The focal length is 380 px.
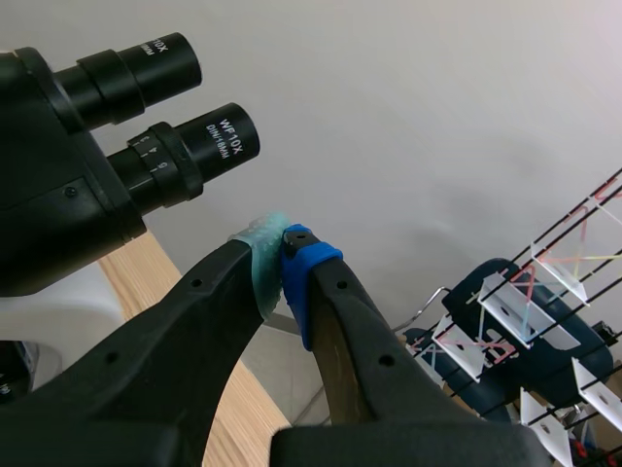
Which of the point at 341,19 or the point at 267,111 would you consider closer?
the point at 341,19

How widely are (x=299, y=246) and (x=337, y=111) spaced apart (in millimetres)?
933

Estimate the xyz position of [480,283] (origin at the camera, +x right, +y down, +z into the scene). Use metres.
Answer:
(0.438, 0.140, 1.016)

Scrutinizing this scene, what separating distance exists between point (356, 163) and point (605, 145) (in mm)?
670

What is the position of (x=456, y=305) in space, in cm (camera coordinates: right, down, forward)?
(39.4, 21.1, 107.4)

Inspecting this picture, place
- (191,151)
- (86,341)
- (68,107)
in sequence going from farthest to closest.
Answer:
(86,341)
(191,151)
(68,107)

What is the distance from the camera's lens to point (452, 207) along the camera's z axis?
1.153m

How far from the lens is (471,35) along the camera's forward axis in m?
0.866

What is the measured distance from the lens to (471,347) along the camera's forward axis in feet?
3.378

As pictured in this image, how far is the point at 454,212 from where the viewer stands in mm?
1163

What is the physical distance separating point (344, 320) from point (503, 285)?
92.2 cm

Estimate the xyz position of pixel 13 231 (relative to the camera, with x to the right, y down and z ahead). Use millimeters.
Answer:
(-101, 0, 125)

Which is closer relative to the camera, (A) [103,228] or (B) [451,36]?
(A) [103,228]

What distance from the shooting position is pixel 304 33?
87.0 centimetres

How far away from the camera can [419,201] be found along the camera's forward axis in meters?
1.148

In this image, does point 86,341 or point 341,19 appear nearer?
point 86,341

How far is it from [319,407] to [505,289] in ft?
2.784

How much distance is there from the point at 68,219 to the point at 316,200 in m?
1.036

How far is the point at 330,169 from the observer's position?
42.94 inches

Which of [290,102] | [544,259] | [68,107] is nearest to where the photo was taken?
[68,107]

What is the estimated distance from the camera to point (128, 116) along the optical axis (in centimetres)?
18.2

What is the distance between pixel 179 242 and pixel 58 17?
675mm

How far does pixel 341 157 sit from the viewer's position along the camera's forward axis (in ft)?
3.491
